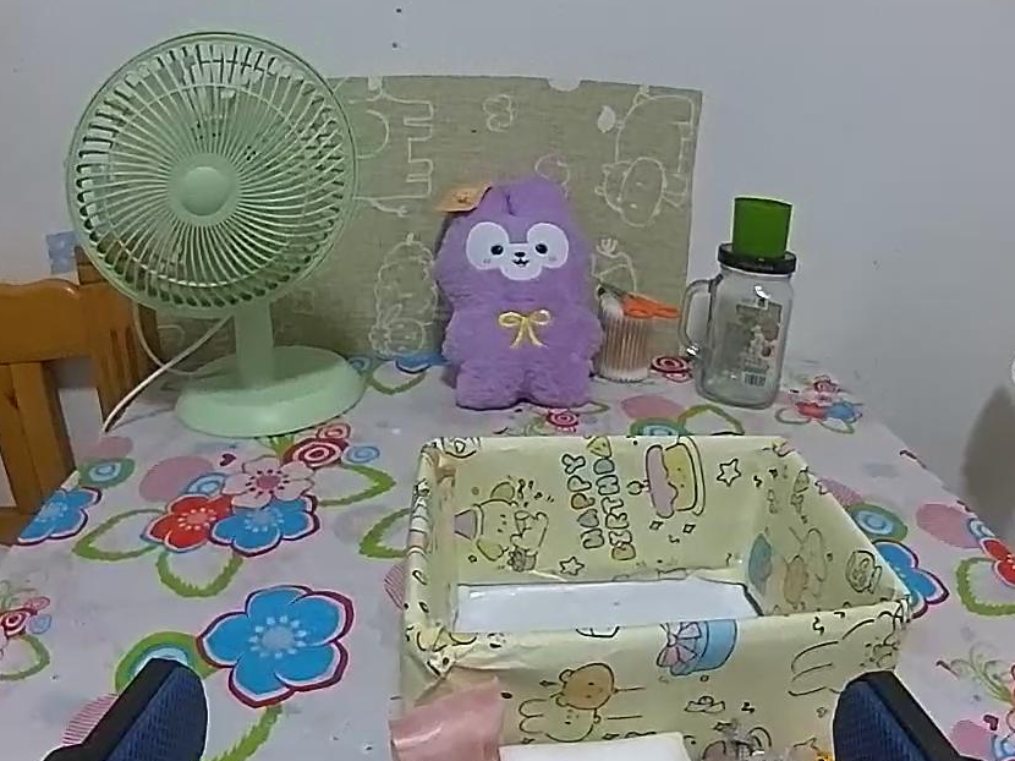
Question: If the aim is to nudge the purple plush toy so it ends up further from the green desk fan, should the gripper contact the purple plush toy on its right or left side from the camera's perspective?
Answer: Left.

Question: If the arm must grab whichever item is horizontally nearer the left edge of the image, which does it take, the green lid or the green desk fan?
Answer: The green desk fan.

Question: If the camera pans steadily, which direction, right or left, keeps the green lid in view the longest?
Answer: Right.

